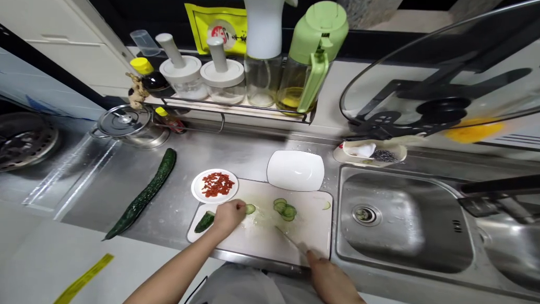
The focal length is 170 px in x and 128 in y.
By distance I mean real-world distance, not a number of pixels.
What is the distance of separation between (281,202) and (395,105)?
436mm

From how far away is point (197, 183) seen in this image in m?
0.501

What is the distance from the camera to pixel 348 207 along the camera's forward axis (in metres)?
0.713

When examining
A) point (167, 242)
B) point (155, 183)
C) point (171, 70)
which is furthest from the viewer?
point (155, 183)

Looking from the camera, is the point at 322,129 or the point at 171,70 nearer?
the point at 171,70

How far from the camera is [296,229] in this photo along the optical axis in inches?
18.33

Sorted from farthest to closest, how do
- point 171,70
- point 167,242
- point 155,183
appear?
point 155,183 → point 167,242 → point 171,70

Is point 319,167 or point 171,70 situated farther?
point 319,167

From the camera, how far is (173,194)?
20.12 inches

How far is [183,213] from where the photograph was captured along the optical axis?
1.557 feet

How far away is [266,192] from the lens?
1.695ft

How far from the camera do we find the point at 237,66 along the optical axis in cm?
30.3

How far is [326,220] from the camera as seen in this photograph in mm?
485

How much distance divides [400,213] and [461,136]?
46.3cm

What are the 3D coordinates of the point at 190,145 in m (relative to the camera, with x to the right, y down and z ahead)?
(-0.317, -0.033, 0.627)

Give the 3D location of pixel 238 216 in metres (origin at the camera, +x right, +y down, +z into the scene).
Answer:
(-0.082, 0.222, 0.413)

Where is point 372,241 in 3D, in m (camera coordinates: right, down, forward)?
(0.385, 0.453, 0.649)

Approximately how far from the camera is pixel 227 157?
586 mm

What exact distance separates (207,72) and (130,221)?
0.574 metres

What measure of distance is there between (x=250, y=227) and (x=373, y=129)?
46.4cm

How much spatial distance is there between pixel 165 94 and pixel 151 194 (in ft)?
1.303

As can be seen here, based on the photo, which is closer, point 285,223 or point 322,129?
point 285,223

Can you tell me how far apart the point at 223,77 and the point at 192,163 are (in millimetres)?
420
